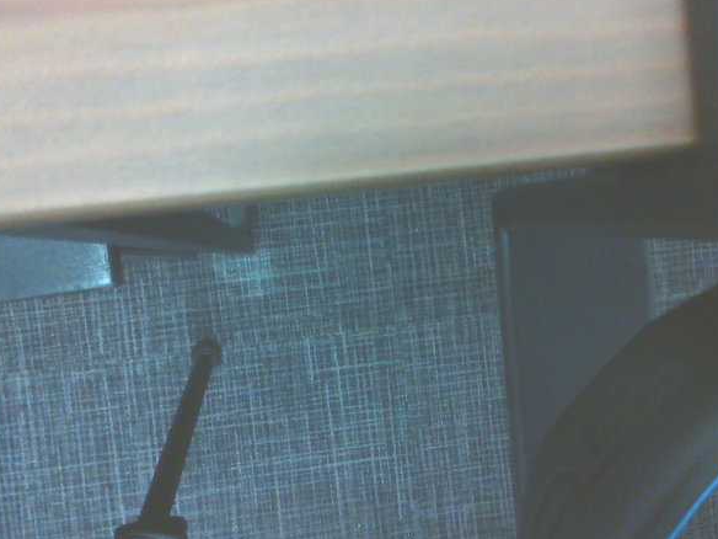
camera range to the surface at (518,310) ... 7.5 inches
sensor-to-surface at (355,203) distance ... 33.3 inches
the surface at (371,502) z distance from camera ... 33.5 inches
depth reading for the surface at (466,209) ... 33.7 inches
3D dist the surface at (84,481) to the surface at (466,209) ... 20.3 inches
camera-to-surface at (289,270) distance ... 33.0 inches
